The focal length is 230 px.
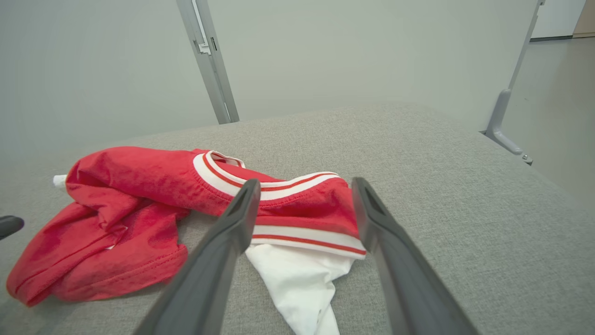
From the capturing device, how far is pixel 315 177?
0.649ft

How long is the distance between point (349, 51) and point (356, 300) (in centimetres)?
70.7

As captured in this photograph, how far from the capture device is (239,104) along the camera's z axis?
0.769 metres

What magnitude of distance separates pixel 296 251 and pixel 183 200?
11.5cm

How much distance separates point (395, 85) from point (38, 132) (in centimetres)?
123.5

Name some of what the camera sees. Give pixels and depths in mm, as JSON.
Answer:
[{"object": "metal post", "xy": [209, 60], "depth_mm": 681}]

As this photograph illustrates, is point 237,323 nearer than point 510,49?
Yes

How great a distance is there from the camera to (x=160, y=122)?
2.511 feet

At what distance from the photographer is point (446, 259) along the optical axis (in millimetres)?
185

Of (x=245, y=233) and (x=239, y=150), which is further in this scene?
(x=239, y=150)

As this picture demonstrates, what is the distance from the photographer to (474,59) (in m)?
0.728

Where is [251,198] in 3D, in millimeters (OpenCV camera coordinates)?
(-18, 13, 93)

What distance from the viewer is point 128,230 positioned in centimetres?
21.4

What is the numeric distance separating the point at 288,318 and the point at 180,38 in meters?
0.743

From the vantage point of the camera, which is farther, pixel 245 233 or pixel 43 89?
pixel 43 89

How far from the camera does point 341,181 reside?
186mm

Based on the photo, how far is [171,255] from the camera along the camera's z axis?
0.188 meters

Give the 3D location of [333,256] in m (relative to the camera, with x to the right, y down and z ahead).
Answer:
(0.030, 0.072, 0.183)
